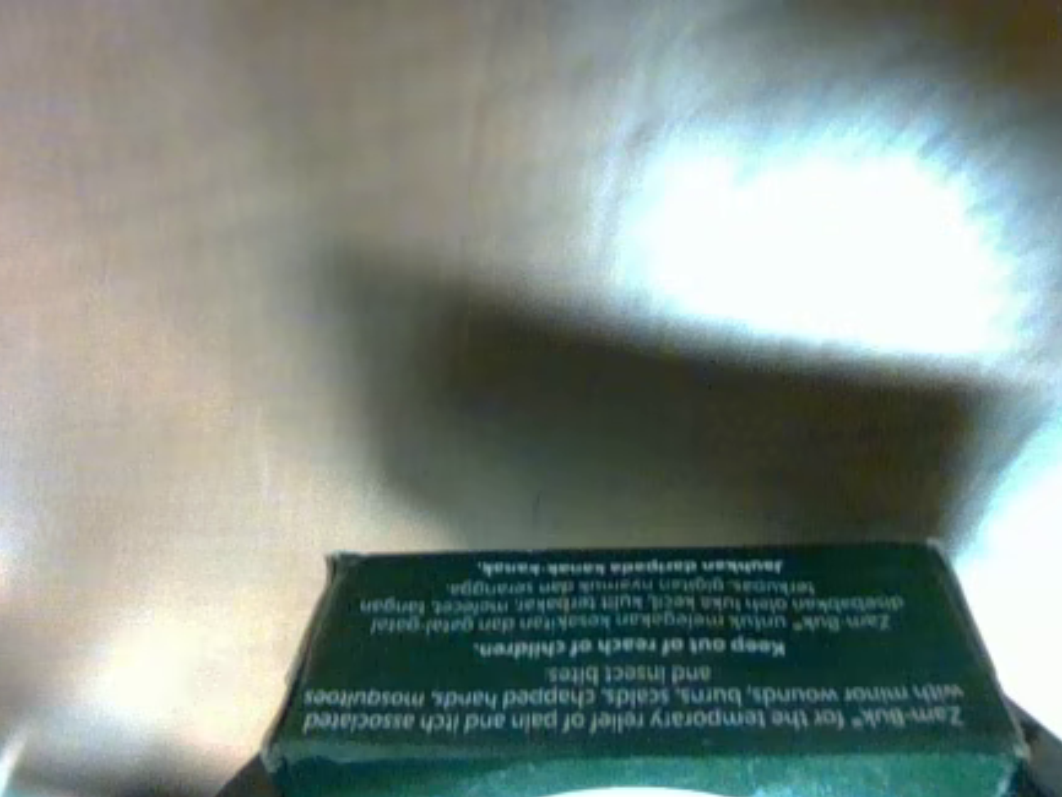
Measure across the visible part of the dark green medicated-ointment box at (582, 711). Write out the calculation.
True size ≈ 5.4 cm
Opposite edges: (283, 711), (1006, 711)
Apparent size = 1006 - 283 = 723 px
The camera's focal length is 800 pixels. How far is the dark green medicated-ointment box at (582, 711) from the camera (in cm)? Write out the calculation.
Depth = focal length · true size / apparent size = 800 · 5.4 / 723 = 6.0 cm
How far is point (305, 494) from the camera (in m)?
0.106
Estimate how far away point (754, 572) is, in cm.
6.9
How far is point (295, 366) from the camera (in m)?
0.083
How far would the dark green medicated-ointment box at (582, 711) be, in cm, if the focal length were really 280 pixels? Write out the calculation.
Depth = focal length · true size / apparent size = 280 · 5.4 / 723 = 2.1 cm
